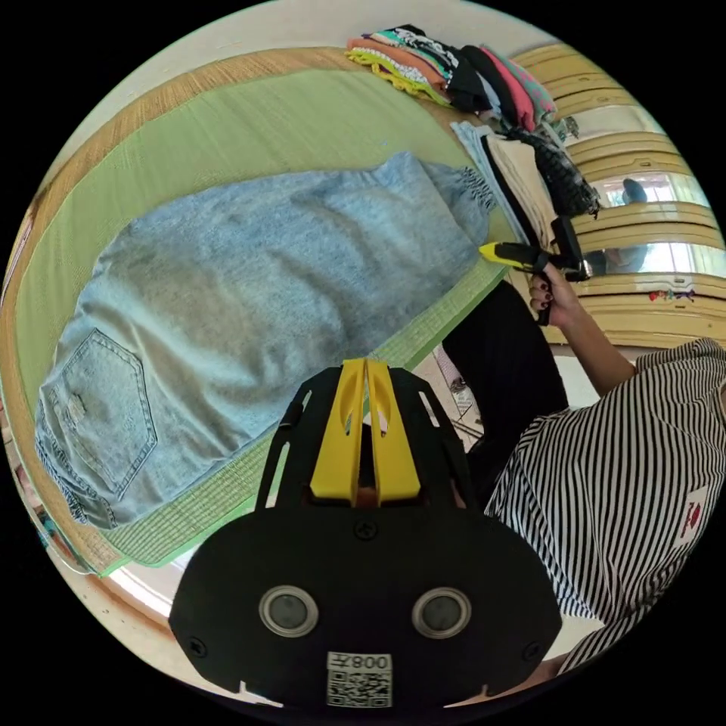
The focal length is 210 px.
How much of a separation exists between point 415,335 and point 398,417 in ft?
0.81

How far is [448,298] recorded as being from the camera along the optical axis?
1.101 ft

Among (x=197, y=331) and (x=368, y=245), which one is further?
(x=368, y=245)

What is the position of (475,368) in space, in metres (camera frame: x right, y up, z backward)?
(0.257, 0.004, -0.470)

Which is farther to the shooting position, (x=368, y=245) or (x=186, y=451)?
(x=368, y=245)

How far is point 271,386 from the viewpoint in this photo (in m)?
0.24

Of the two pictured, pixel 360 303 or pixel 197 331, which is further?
pixel 360 303

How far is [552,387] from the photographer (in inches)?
13.79

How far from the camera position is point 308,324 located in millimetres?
251

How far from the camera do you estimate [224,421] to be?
0.712 ft

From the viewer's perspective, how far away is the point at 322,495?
0.06m

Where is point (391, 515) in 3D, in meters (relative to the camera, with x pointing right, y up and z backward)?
(0.007, -0.040, -0.050)

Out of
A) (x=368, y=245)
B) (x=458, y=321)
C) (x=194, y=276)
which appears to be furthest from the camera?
(x=458, y=321)

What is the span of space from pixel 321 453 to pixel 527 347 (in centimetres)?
46.7

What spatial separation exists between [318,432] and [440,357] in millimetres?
1074

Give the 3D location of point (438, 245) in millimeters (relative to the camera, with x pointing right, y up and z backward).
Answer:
(120, 212, -312)

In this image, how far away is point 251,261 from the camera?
21.6cm

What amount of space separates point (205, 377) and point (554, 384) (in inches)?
24.10

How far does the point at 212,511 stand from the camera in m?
0.22

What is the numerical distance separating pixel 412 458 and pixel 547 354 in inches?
18.77

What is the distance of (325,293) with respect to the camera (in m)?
0.25

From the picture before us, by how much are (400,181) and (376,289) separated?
20.9 cm

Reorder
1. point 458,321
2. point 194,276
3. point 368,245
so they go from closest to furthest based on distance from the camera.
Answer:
1. point 194,276
2. point 368,245
3. point 458,321
